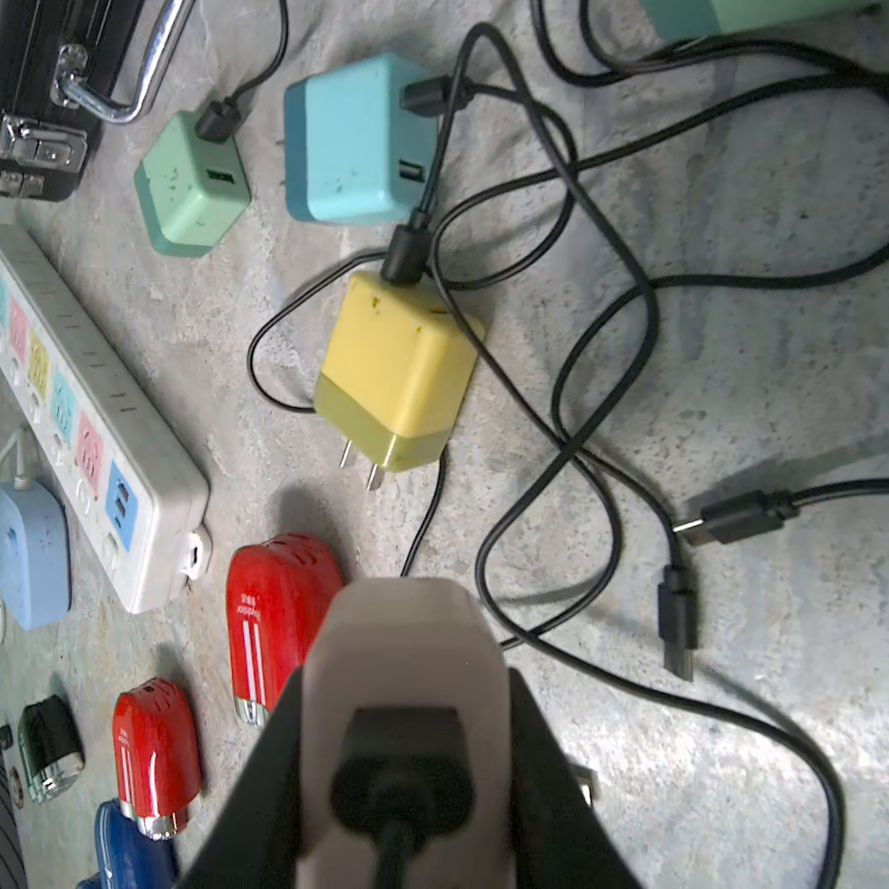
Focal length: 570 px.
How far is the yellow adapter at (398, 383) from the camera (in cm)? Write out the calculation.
True size ~ 4.4 cm
Edge pixels: (325, 359), (461, 404)
Size in the image = sqrt((461 - 325)**2 + (404 - 359)**2) = 143 px
Depth = focal length * true size / size in the image = 570 * 4.4 / 143 = 17.5 cm
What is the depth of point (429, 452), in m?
0.174
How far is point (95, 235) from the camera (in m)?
0.352
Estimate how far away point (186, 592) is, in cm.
31.2
